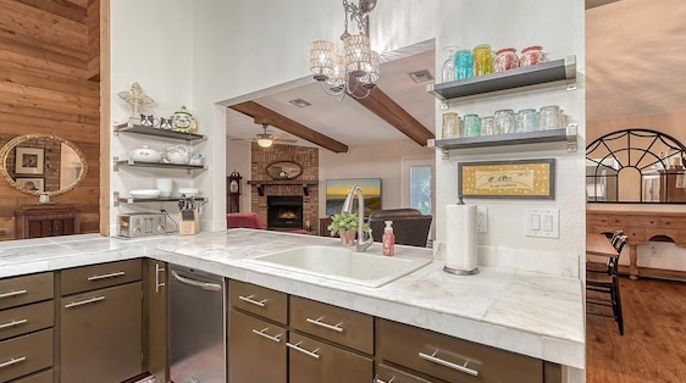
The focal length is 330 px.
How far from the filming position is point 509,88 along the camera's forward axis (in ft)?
4.61

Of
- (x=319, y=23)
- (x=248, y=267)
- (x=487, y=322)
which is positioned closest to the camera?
(x=487, y=322)

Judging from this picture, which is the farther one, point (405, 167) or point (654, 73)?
point (405, 167)

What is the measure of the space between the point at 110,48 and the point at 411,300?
2.78 m

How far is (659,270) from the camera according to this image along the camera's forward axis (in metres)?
4.17

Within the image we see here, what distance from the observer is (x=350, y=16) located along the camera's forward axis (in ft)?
6.39

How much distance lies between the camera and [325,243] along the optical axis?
208cm

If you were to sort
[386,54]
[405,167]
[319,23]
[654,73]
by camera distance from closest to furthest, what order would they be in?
[386,54] → [319,23] → [654,73] → [405,167]

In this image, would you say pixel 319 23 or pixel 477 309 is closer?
pixel 477 309

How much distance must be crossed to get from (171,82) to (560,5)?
278 centimetres

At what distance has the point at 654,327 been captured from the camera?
9.09 feet

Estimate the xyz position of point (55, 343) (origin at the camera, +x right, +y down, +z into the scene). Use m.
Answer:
(-1.45, 0.77, 1.74)

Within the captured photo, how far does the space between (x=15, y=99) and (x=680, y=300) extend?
830 centimetres

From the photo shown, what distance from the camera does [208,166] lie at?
2828 millimetres

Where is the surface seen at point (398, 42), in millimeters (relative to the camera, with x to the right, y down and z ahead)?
(304, -806, 1757)

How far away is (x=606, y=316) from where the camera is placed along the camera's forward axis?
109 inches

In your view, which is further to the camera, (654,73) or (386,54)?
(654,73)

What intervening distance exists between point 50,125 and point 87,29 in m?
1.45

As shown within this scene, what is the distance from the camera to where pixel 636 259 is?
4.26 m

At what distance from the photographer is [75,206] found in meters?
4.83

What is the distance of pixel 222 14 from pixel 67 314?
7.75ft

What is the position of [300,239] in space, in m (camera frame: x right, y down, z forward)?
(-0.29, 0.33, 2.29)

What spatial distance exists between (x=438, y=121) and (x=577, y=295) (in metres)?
0.94
